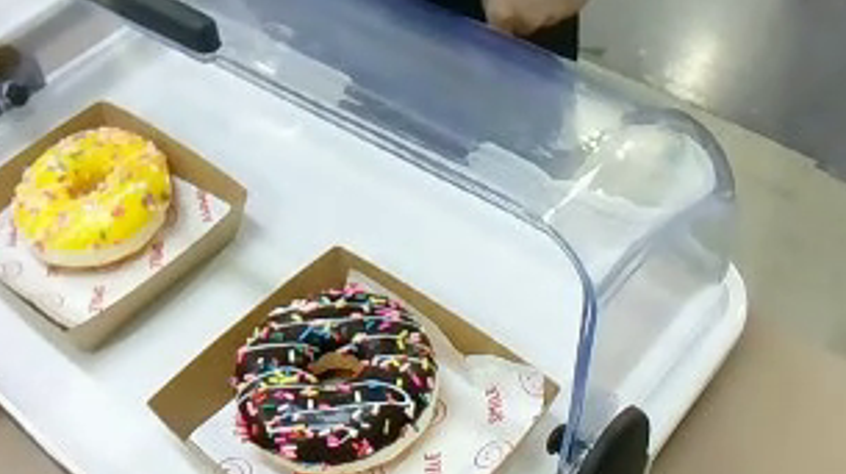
Operator: I'm about to grab the yellow donut. How wide is it?
Robot: Just about 9.1 centimeters.
Operator: What's the range from the camera to the yellow donut?
Robot: Somewhere near 54.6 centimeters.
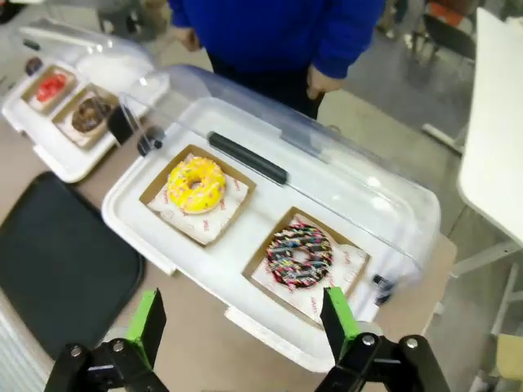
Operator: What's the range from the camera to the yellow donut?
Robot: Somewhere near 45.8 centimeters.
